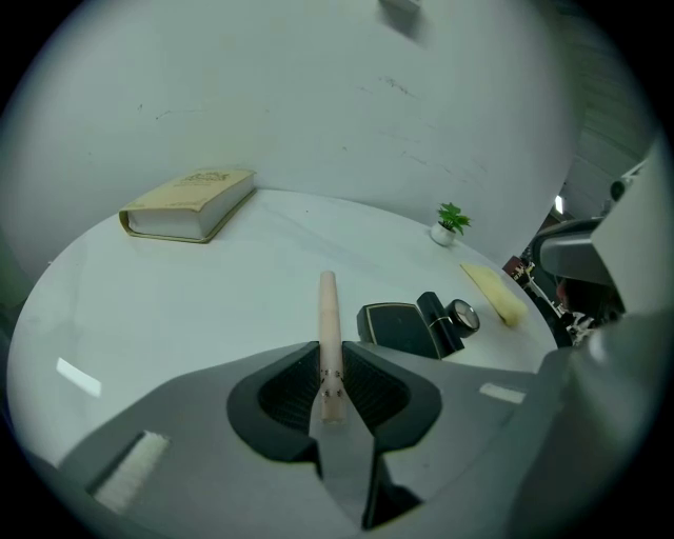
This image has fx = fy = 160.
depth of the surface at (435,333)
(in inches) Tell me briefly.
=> Estimated at 5.7 inches.
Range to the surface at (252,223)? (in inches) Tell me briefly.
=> 8.9 inches or so.
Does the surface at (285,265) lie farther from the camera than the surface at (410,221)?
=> no
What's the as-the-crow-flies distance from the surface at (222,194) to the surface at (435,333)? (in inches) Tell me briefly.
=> Looks like 12.6 inches.
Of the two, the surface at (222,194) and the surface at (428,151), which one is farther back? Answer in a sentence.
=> The surface at (428,151) sits farther back.
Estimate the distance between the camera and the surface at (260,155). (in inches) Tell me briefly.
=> Roughly 11.6 inches.
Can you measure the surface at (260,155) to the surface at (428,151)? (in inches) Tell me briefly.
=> roughly 17.2 inches
